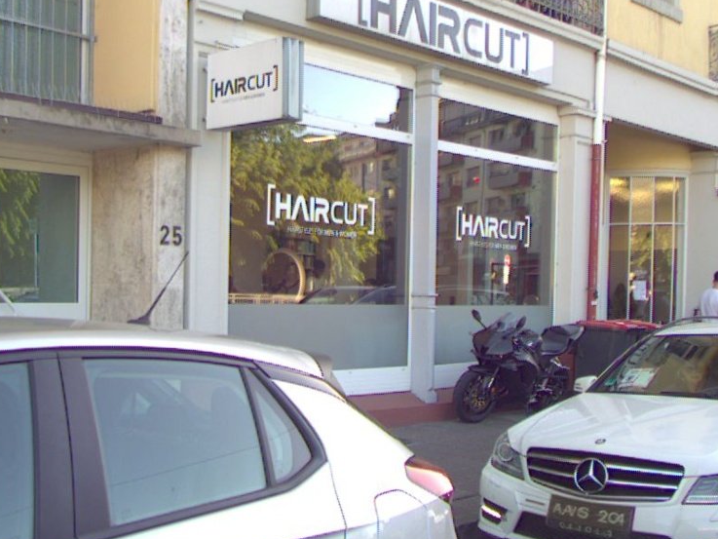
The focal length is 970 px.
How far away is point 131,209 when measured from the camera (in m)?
7.78

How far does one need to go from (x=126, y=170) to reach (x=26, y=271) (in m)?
1.82

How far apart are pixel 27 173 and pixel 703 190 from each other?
11.5 metres

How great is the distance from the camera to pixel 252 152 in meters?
15.4

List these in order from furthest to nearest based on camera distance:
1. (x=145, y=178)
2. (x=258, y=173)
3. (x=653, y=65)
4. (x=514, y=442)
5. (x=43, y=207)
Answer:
1. (x=258, y=173)
2. (x=653, y=65)
3. (x=43, y=207)
4. (x=145, y=178)
5. (x=514, y=442)

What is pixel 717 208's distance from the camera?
16.4 metres

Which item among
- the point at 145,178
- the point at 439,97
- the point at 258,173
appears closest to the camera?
the point at 145,178

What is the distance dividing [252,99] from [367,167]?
304 centimetres

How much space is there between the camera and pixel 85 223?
807 cm

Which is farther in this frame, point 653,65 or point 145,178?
point 653,65

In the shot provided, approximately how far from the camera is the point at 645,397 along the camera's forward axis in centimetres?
609

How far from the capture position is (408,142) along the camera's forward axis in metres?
10.5

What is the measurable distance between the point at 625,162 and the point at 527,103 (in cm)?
482

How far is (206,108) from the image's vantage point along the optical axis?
7.98m

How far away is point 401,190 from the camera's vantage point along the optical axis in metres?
10.5

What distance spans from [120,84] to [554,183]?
6.64 m

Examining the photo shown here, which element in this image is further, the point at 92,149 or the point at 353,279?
the point at 353,279

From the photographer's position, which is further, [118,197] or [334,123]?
[334,123]

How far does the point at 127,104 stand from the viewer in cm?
776

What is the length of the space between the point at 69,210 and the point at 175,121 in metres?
1.45

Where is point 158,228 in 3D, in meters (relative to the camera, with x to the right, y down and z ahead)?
(-1.61, -0.31, 7.58)

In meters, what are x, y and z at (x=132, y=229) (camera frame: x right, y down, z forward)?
(-1.86, -0.32, 7.74)

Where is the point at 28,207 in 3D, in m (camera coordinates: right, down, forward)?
(-3.12, -0.57, 8.80)
